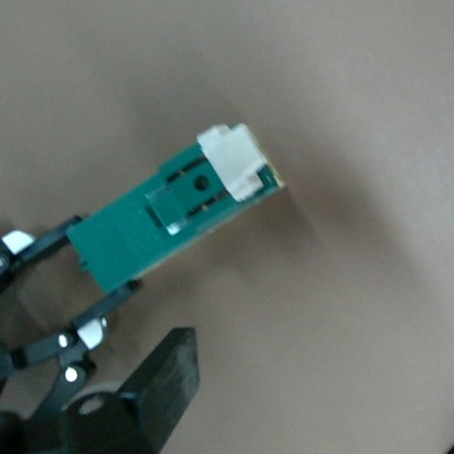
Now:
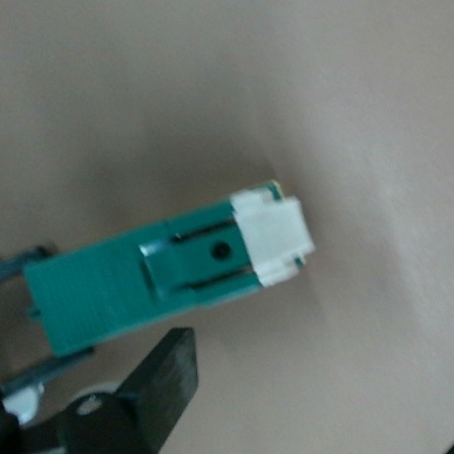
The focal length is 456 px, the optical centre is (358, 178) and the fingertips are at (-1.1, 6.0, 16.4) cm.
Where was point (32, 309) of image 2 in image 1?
[80, 261]
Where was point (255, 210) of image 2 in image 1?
[216, 142]
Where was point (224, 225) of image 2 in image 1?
[198, 162]
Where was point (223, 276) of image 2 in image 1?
[209, 202]
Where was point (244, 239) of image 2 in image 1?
[215, 168]
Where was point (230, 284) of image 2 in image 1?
[215, 207]
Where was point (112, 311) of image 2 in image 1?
[137, 251]
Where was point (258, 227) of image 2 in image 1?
[221, 155]
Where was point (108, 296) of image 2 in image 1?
[131, 239]
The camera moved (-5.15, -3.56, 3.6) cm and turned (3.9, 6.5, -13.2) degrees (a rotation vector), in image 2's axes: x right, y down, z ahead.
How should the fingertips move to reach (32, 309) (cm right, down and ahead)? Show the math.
Match in image 1: (80, 261)
Lens distortion: small
Corrected for the turn = (80, 261) rotated by (-3.9, -6.5, 13.2) degrees = (-17, 223)
Disparity in y = 223 - 309 = -86 px
Pixels from centre = 223 - 178 = 45 px
Depth = (focal length * move down - pixels from centre * move ahead) / disparity = (456 * (-3.56) - 45 * 3.6) / (-86) = (-1623.36 - 162) / (-86) = -1785.36 / (-86) = 20.8 cm
Right of the camera ≈ -15.1 cm
Down from the camera ≈ 6.0 cm
From the fingertips = (right, down, depth) - fingertips = (-15.1, 6.0, 20.8) - (-1.1, 6.0, 16.4) = (-14.0, 0.0, 4.4) cm
Between the fingers? no
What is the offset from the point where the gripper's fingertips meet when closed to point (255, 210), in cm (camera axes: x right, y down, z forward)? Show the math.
Match in image 1: (216, 142)
Lens distortion: small
Corrected for the turn = (216, 142) rotated by (-3.9, -6.5, 13.2) degrees = (167, 133)
Disparity in x = 167 - 255 = -88 px
Pixels from centre = 167 - 358 = -191 px
Depth = (focal length * move right - pixels from centre * move ahead) / disparity = (456 * (-5.15) - (-191) * 3.6) / (-88) = (-2348.4 - (-687.6)) / (-88) = -1660.8 / (-88) = 18.9 cm
Right of the camera = (x - centre x) * depth / focal length = (255 - 358) * 18.9 / 456 = -4.3 cm
Down from the camera = (y - centre y) * depth / focal length = (210 - 178) * 18.9 / 456 = 1.3 cm
From the fingertips = (right, down, depth) - fingertips = (-4.3, 1.3, 18.9) - (-1.1, 6.0, 16.4) = (-3.2, -4.7, 2.5) cm
Between the fingers? no
